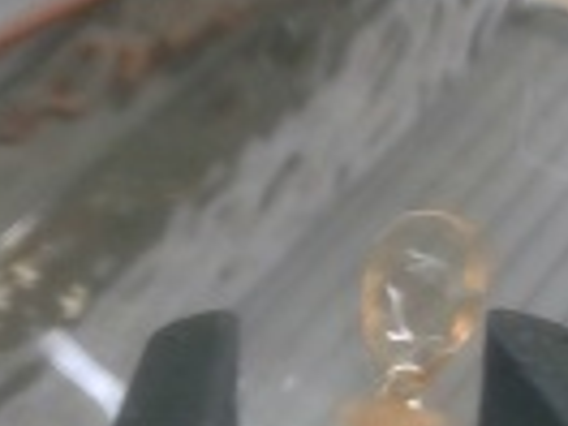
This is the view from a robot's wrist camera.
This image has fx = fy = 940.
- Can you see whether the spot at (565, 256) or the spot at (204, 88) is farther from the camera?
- The spot at (565, 256) is farther.
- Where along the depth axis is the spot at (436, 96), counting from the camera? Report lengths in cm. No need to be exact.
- 28 centimetres.
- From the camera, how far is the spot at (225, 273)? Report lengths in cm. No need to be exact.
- Around 24 centimetres.
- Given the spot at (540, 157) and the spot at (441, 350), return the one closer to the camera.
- The closer one is the spot at (441, 350).
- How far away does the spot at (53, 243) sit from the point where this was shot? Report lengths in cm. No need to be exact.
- I'd estimate 18 centimetres.
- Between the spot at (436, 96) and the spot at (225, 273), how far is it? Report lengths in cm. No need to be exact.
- Just about 9 centimetres.
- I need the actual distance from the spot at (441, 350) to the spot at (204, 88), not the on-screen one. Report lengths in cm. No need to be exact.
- roughly 8 centimetres
